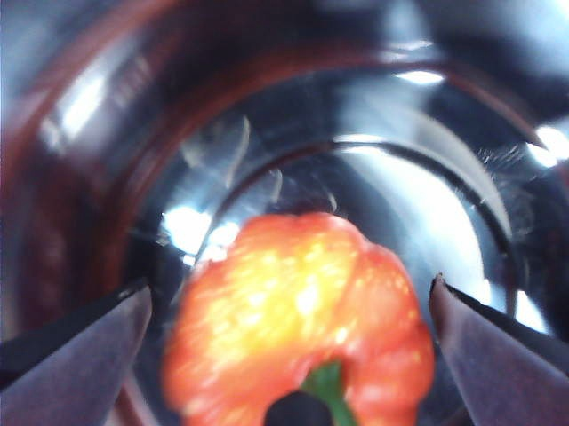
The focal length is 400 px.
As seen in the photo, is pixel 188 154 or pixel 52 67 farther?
pixel 188 154

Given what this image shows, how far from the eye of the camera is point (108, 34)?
4.38 inches

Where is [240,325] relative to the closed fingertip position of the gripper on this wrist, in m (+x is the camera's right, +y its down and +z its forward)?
(-0.013, 0.004, -0.027)

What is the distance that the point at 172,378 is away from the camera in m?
0.108

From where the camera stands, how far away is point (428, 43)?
141 mm

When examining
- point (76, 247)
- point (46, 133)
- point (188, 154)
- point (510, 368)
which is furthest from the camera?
point (188, 154)

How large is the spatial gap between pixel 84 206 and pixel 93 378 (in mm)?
61

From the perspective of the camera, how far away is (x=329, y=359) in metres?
0.105

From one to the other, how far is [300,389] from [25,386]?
0.200 ft

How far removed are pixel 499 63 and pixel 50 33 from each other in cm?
13.7

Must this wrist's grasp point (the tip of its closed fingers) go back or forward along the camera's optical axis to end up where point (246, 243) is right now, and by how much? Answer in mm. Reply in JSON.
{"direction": "back", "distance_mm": 21}

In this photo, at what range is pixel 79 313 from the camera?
0.101m

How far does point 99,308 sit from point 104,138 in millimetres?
56

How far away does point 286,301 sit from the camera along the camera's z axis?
0.350 ft

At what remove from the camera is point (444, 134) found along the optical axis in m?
0.174

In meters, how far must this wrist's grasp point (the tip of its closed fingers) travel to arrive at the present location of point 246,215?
0.064

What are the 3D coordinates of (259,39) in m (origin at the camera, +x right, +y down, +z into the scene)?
(-0.011, -0.059, 0.136)

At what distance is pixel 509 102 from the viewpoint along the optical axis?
0.149 m

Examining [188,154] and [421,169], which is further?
[421,169]

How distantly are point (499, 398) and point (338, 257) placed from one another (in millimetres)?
51

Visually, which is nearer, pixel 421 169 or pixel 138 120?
pixel 138 120

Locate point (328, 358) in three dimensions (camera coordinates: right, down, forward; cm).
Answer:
(1.0, 3.8, 10.5)

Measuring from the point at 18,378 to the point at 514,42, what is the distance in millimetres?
159

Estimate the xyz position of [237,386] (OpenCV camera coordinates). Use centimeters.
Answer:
(-1.4, 4.6, 10.6)

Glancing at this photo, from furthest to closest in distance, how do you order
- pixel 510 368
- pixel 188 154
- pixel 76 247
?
pixel 188 154 → pixel 76 247 → pixel 510 368

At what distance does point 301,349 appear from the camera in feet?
0.346

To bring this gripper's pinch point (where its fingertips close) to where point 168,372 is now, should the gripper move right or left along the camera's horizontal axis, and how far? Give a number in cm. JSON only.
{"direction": "left", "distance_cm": 3.4}
